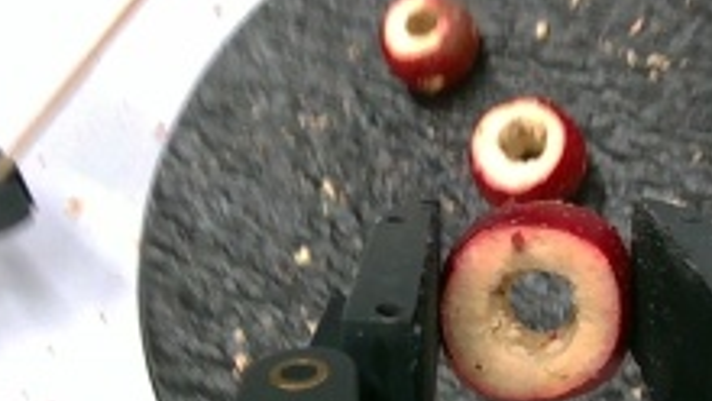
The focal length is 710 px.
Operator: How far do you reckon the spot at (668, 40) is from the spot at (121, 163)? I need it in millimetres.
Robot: ~199 mm
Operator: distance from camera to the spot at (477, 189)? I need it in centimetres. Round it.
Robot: ~18 cm
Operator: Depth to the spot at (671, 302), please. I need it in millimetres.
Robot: ~79 mm
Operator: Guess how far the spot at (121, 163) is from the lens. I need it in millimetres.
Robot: ~279 mm
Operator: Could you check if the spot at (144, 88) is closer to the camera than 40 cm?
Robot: yes
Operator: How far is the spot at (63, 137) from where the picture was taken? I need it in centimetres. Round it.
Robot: ~30 cm
